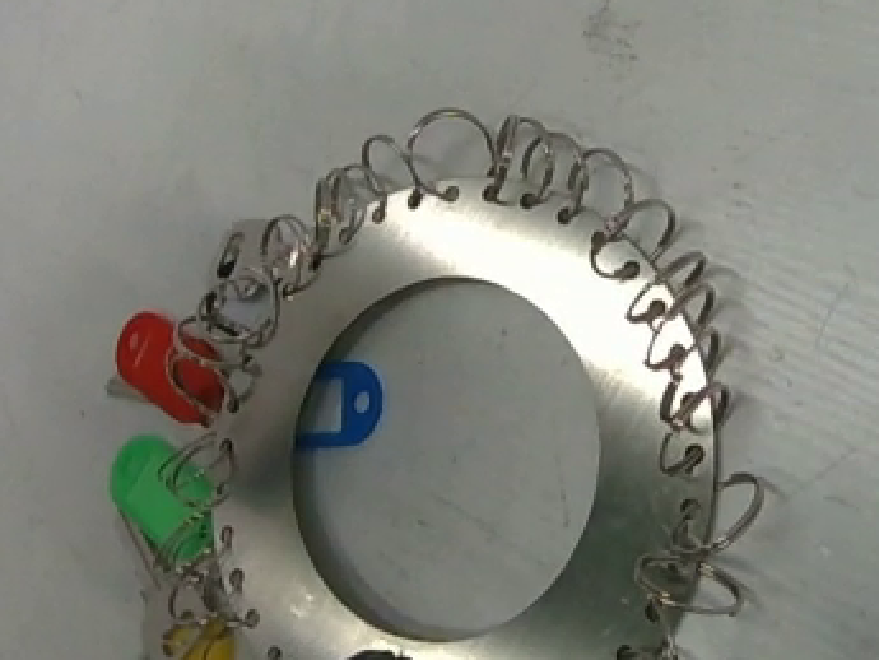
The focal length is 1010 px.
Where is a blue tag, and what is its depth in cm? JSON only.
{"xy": [357, 380], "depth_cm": 25.8}
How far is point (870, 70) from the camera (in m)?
0.213
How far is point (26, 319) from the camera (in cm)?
33.2
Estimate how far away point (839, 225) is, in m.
0.209
